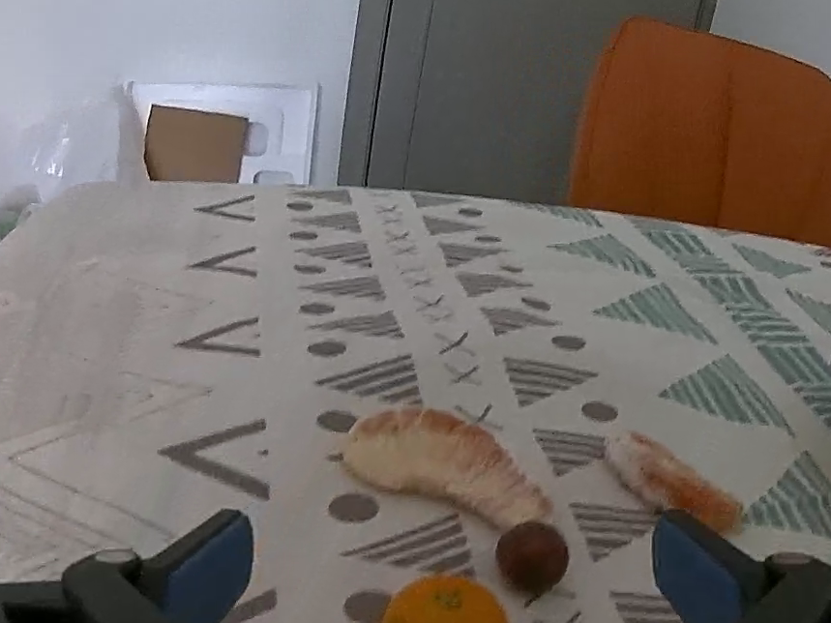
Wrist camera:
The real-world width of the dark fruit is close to 0.026m.
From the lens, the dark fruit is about 0.240m away.
